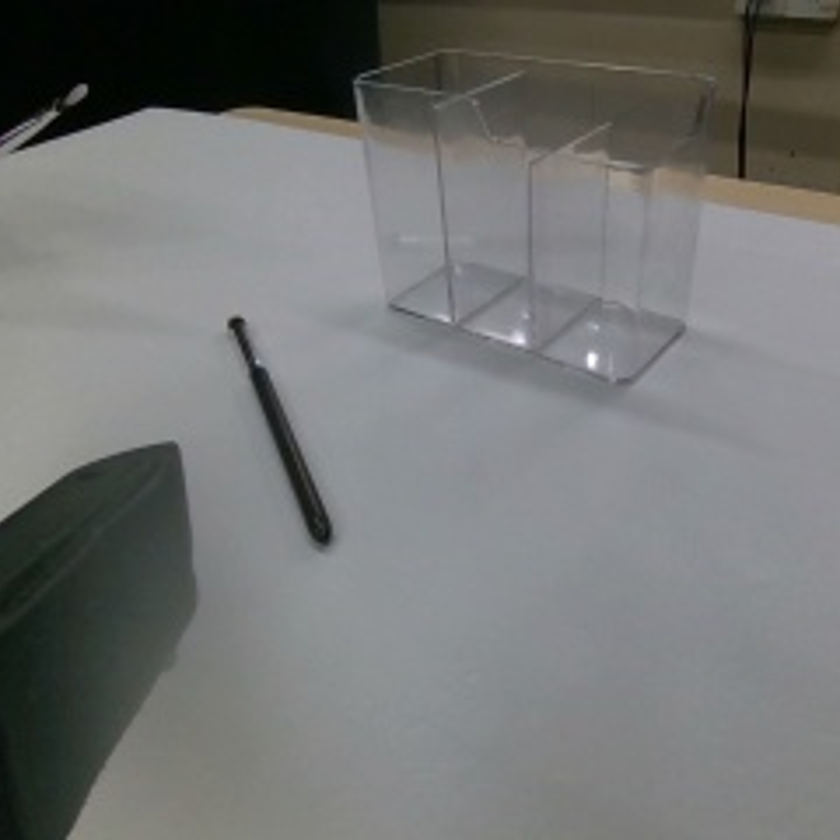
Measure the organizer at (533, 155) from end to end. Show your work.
Actual size ≈ 13.2 cm
Endpoints: (372, 199), (695, 231)
Size in the image = √((695 − 372)² + (231 − 199)²) = 325 px
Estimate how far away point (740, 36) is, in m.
1.369
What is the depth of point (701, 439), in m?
0.265
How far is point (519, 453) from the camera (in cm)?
26.3
